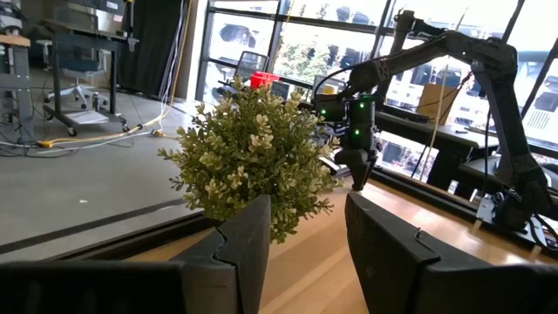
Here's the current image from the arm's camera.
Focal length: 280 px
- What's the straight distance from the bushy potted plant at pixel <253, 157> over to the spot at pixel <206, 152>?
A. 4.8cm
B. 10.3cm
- A.
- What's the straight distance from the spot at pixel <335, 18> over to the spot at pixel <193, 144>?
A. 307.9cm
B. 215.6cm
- A.
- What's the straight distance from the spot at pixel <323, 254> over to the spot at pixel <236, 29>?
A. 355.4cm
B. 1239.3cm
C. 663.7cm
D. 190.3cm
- A.
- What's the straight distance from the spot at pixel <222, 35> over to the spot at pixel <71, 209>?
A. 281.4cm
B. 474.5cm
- A.
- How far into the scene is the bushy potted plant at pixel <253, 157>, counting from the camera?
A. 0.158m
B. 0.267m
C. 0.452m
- B.
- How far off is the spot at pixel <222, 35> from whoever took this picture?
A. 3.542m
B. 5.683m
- A.
